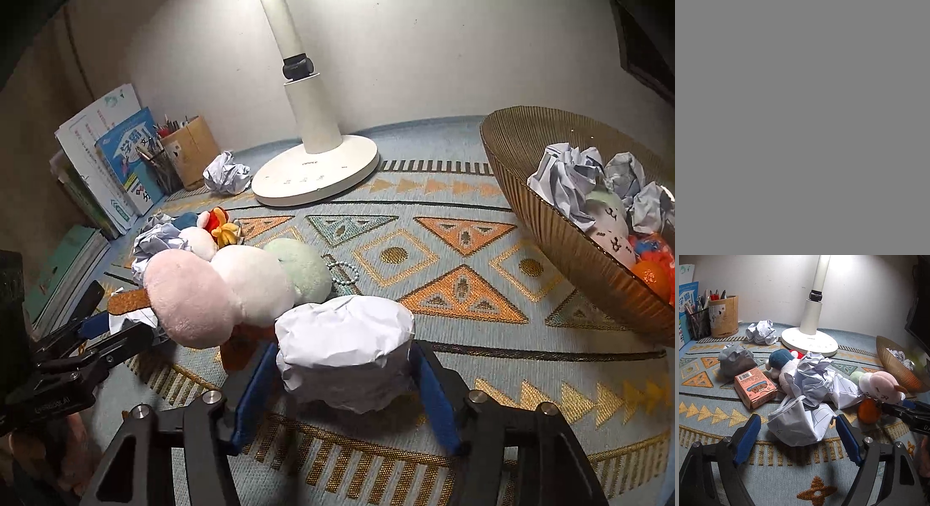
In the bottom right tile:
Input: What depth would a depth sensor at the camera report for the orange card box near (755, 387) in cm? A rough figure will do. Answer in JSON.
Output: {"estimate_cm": 15}
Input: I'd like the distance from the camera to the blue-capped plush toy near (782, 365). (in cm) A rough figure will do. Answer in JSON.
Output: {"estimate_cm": 16}
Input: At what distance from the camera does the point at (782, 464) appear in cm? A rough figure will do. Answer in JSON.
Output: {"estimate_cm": 10}
